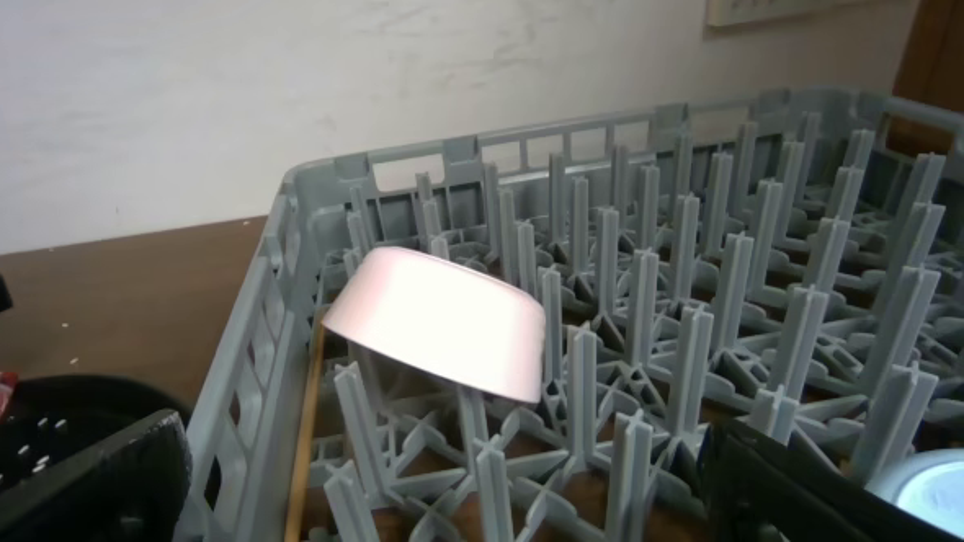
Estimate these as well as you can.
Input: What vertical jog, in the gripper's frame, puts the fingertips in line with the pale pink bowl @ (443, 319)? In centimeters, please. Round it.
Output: You'd move 6 centimetres down.
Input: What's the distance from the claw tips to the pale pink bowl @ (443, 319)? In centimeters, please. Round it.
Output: Around 14 centimetres to the pale pink bowl.
